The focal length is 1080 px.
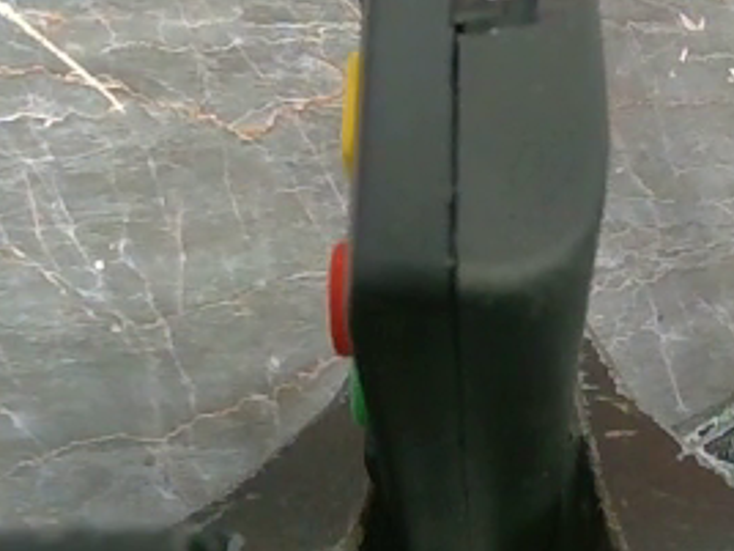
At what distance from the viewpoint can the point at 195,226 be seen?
243 millimetres

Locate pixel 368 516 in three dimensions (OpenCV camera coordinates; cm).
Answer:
(0.0, 1.9, 8.6)

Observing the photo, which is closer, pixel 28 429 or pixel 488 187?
pixel 488 187

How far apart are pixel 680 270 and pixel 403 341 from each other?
248 mm

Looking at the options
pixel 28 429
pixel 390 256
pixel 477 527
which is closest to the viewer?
pixel 390 256

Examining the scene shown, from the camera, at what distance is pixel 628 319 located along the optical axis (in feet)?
0.910

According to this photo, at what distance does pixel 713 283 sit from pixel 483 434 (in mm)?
243

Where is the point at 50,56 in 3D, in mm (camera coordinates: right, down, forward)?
(-71, -50, 251)

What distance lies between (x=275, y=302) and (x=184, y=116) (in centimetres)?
5.1

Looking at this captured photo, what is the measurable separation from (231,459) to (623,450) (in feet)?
0.446

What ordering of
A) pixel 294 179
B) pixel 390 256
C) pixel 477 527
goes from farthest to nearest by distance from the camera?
pixel 294 179 → pixel 477 527 → pixel 390 256

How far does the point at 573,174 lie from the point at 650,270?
0.238 m

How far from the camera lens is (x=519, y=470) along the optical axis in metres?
0.077

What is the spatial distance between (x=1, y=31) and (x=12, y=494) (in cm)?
10.6

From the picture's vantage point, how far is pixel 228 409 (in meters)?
0.225

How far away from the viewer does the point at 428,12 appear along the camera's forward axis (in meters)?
0.065

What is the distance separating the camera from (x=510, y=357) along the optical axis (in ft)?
0.210

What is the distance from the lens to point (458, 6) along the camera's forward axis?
2.57 inches

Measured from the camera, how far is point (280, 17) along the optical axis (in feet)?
0.930

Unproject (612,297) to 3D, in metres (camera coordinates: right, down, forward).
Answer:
(0.065, 0.006, 0.279)

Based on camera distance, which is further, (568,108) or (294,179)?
(294,179)

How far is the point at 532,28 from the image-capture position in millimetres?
65

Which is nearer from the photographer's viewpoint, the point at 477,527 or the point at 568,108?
the point at 568,108
